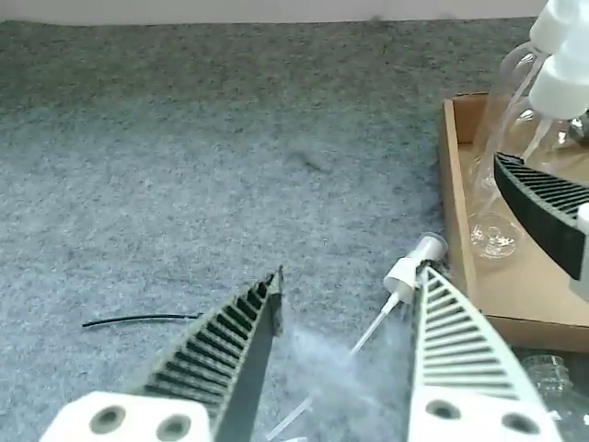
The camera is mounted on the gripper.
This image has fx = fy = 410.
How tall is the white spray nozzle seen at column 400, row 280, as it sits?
Around 21 mm.

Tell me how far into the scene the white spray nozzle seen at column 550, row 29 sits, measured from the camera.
Around 189 mm.

